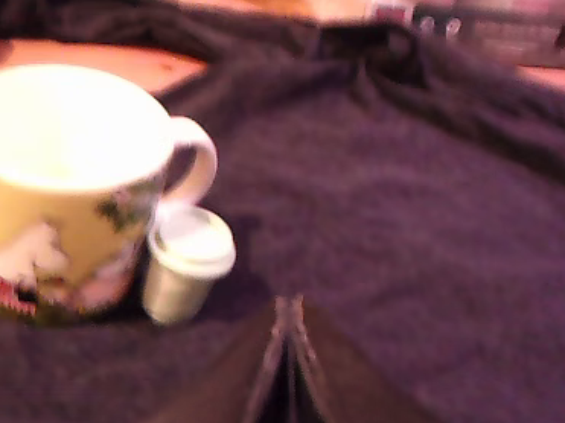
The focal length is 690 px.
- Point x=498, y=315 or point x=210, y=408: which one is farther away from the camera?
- Point x=498, y=315
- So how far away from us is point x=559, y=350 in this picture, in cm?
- Roughly 33.8 cm
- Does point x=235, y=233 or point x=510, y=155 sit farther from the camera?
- Point x=510, y=155
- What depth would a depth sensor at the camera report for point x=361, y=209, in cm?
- Roughly 39.3 cm
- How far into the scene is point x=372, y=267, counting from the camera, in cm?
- Roughly 35.5 cm
